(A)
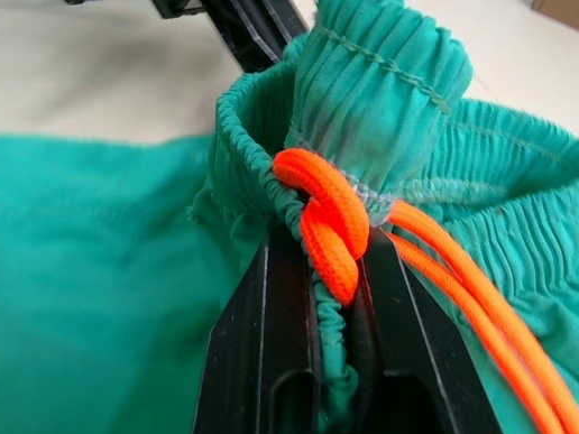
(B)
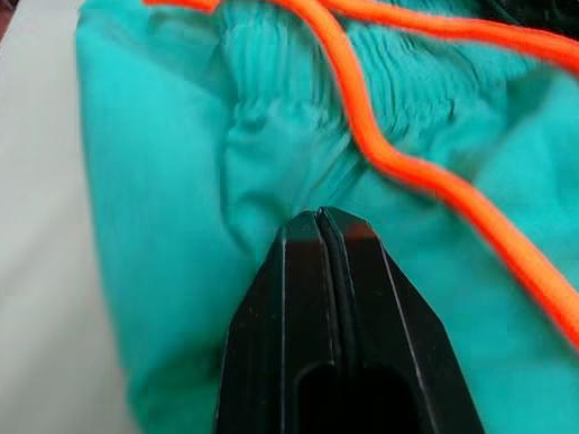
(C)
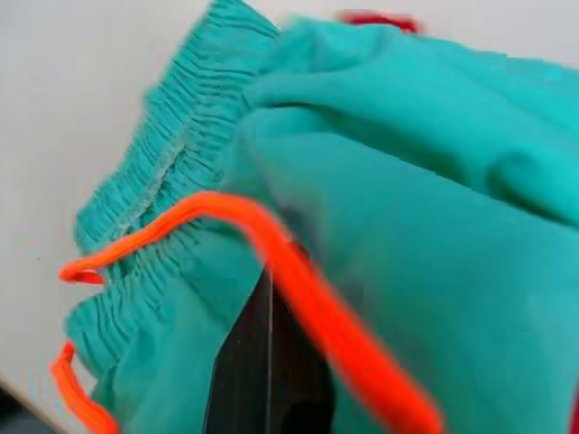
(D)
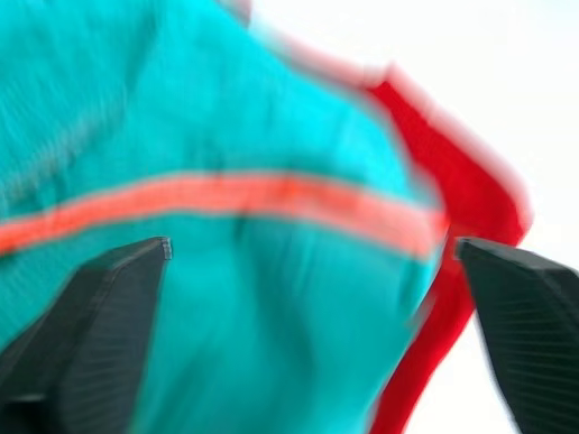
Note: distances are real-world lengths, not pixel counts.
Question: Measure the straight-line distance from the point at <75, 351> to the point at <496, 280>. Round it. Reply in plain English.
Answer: Just about 3 inches.

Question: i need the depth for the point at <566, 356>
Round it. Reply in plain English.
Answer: I'd estimate 3 inches.

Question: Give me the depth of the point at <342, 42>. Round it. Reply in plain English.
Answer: Roughly 8 inches.

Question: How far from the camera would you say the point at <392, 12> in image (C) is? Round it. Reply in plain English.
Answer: The point at <392, 12> in image (C) sits about 9 inches away.

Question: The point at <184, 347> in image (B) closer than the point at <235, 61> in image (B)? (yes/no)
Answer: yes

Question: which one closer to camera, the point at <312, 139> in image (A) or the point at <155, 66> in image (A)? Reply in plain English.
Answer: The point at <312, 139> in image (A) is nearer the lens.

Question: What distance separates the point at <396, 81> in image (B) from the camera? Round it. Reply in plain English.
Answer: Maybe 4 inches.

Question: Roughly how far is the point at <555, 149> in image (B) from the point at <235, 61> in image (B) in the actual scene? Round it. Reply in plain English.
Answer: About 3 inches apart.

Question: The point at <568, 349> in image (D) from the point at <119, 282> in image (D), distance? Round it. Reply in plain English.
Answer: Roughly 3 inches.

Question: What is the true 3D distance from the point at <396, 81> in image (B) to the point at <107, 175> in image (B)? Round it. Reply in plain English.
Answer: They're about 3 inches apart.

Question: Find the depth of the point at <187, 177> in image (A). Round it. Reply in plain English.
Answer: Depth: 7 inches.

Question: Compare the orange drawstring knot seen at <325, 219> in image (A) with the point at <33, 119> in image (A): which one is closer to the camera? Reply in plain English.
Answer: The closer one is the orange drawstring knot seen at <325, 219> in image (A).

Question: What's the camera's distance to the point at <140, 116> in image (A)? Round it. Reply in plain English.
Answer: 9 inches.

